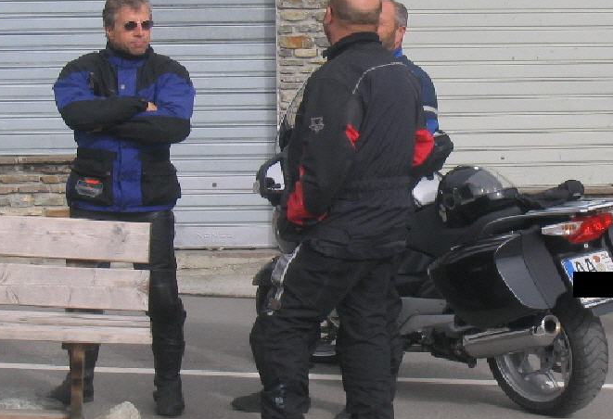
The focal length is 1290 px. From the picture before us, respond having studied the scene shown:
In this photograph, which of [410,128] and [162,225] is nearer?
[410,128]

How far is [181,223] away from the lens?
33.7 ft

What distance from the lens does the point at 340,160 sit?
4579 mm

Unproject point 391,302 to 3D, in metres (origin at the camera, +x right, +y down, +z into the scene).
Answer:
(0.35, 0.38, 5.29)

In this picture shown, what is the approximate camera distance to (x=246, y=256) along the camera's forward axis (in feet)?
33.4

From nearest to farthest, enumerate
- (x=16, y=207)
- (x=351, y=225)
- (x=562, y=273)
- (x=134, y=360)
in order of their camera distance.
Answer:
(x=351, y=225) → (x=562, y=273) → (x=134, y=360) → (x=16, y=207)

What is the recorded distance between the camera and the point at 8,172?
10.2 m

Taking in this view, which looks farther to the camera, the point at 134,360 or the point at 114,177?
the point at 134,360

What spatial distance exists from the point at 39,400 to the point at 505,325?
2.11 m

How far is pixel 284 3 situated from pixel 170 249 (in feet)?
14.6

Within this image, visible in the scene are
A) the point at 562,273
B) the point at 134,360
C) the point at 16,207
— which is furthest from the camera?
the point at 16,207

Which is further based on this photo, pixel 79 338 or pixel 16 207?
pixel 16 207

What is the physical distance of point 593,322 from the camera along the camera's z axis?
5.65m

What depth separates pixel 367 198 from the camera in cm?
472

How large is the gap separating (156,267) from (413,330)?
1262 mm

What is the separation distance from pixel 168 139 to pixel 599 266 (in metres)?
1.96

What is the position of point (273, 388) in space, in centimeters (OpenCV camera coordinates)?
(-12, 66, 477)

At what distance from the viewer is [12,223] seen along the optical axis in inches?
223

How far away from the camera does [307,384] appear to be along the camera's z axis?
4801 mm

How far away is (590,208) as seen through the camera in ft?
18.0

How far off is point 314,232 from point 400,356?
1.13 metres

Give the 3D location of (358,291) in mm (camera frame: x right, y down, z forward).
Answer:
(196, 310, 4887)

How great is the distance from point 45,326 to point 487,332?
199cm
